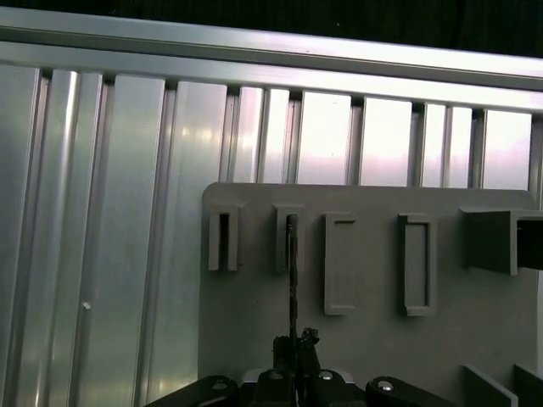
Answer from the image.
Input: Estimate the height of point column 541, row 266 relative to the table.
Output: 2.6cm
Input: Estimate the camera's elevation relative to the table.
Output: 20.9cm
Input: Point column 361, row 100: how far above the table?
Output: 0.0cm
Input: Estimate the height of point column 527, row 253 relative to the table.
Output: 1.7cm
